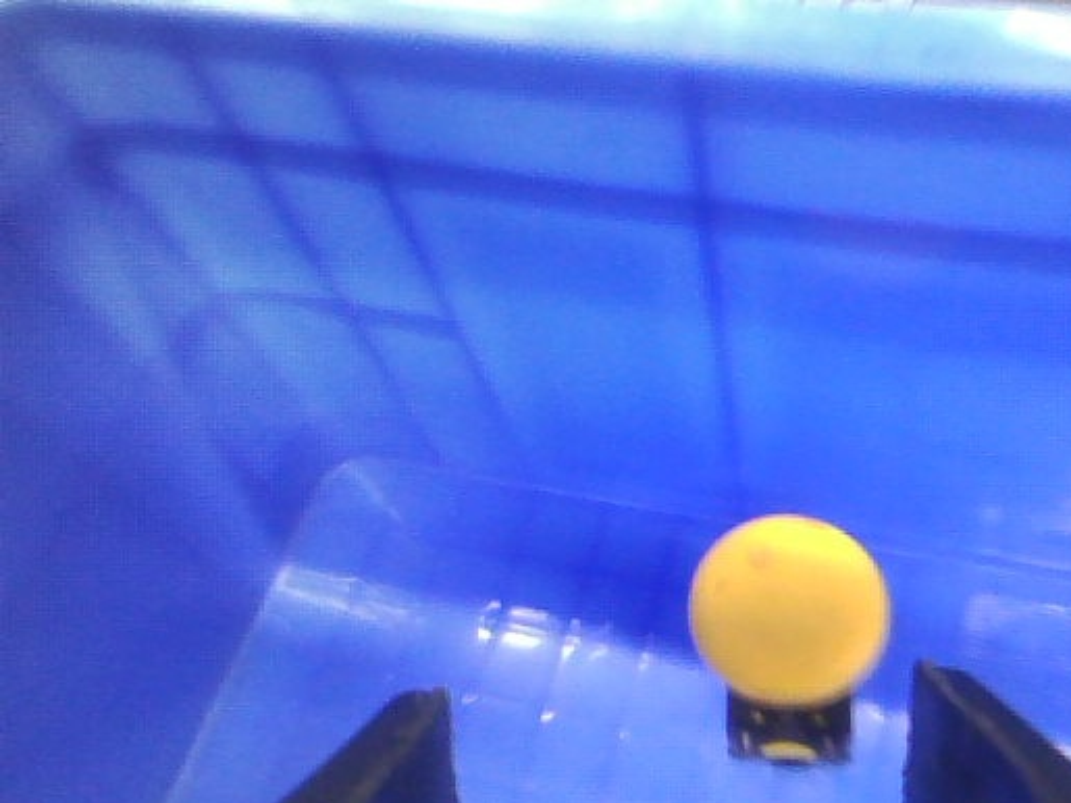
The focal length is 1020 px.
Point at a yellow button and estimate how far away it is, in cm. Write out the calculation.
Position in the image: (787, 602)
Edge pixels: (691, 610), (889, 610)
Size in the image = 889 - 691 = 198 px
True size ≈ 3.8 cm
Depth = focal length × true size / size in the image = 1020 × 3.8 / 198 = 19.6 cm
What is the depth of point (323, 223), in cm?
21.6
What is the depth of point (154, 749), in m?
0.26
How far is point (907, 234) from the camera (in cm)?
17.4
